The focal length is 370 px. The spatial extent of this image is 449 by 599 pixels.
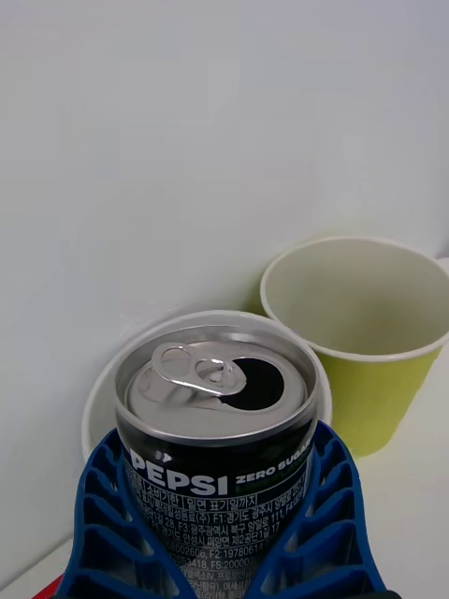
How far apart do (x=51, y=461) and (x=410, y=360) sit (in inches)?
14.29

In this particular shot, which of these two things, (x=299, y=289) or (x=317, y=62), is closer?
(x=317, y=62)

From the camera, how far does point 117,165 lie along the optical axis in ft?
0.96

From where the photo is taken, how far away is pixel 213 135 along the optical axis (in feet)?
1.10

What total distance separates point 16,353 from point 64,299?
0.06m

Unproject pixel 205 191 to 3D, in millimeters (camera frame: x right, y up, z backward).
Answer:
(-17, 106, -353)

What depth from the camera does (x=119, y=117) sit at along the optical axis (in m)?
0.28

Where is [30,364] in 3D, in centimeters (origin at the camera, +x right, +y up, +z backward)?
(-16.8, -5.5, -31.7)

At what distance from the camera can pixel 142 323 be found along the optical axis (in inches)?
14.77

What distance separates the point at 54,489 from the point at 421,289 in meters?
0.47

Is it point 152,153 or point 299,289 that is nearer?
point 152,153

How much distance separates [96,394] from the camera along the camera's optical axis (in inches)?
12.78

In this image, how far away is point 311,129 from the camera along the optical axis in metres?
0.40

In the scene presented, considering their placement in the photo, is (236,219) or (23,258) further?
(236,219)

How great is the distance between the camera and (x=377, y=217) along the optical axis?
0.55m

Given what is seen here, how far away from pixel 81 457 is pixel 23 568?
165mm

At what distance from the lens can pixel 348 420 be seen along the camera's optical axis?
0.41m
